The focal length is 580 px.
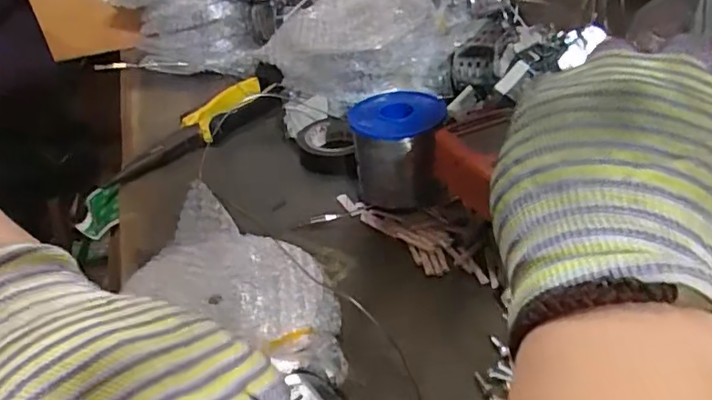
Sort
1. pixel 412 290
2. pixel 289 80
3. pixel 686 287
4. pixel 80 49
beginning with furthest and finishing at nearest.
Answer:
pixel 80 49 → pixel 289 80 → pixel 412 290 → pixel 686 287

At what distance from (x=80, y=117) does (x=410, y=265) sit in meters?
0.917

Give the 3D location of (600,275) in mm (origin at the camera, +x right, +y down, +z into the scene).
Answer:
(68, 21, 160)

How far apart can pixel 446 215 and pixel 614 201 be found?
20.8 cm

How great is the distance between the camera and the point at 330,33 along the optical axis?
489 mm

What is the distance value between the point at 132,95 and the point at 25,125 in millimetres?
624

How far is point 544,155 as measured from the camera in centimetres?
20.2

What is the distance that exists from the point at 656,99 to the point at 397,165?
0.203 metres

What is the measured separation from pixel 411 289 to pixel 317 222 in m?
0.087

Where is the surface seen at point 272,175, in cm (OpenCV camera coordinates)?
(-6.6, -2.0, 45.6)

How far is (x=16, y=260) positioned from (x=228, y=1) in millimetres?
425

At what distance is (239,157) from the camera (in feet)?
1.574

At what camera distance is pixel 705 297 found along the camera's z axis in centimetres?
15.1

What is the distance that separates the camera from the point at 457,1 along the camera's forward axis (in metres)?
0.495

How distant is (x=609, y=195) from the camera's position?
0.602 ft

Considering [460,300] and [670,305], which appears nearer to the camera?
[670,305]

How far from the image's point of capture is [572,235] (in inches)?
7.02

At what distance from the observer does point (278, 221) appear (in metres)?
0.411

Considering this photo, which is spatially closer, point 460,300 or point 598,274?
point 598,274

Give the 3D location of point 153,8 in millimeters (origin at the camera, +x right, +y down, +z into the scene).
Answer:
(-217, -206, 617)

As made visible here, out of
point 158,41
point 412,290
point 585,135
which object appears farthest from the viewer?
point 158,41

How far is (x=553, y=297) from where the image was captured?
0.163 m

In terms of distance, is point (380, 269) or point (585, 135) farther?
point (380, 269)
